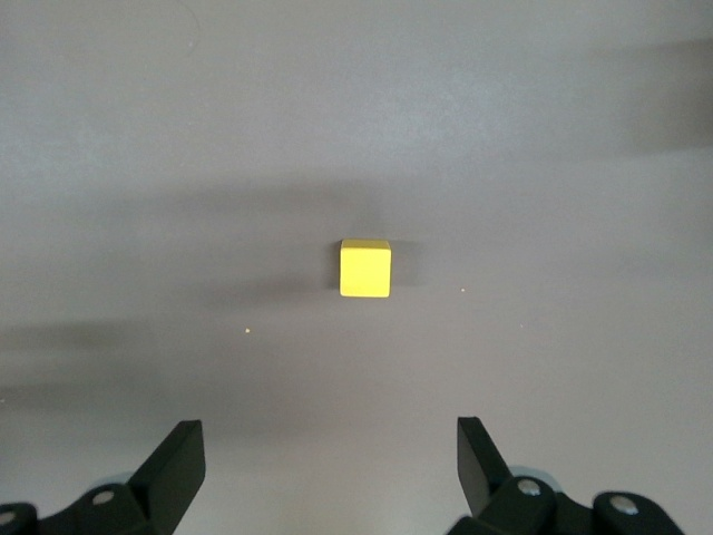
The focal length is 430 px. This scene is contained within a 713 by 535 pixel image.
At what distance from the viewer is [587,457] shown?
0.537 metres

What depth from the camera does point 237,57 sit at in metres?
0.419

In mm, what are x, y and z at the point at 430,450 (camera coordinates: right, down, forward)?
(89, 226, 535)

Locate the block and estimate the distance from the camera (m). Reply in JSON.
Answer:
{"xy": [367, 269], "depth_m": 0.424}

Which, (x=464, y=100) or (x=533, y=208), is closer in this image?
(x=464, y=100)

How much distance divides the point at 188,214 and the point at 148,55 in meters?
0.158

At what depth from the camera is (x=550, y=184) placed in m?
0.449

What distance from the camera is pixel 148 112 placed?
43.2 cm

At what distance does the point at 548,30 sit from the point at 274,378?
18.38 inches

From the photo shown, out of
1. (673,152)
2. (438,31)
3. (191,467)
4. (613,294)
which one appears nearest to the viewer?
(191,467)

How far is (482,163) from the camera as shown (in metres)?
0.444

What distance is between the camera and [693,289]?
47.8 cm

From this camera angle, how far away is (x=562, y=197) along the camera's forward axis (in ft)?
1.485

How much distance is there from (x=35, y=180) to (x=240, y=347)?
0.915 ft

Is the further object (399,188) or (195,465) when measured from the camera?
(399,188)

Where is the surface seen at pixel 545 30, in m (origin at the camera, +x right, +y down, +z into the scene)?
(0.179, -0.229, 0.411)

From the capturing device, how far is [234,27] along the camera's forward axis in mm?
411

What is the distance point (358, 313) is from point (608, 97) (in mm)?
340
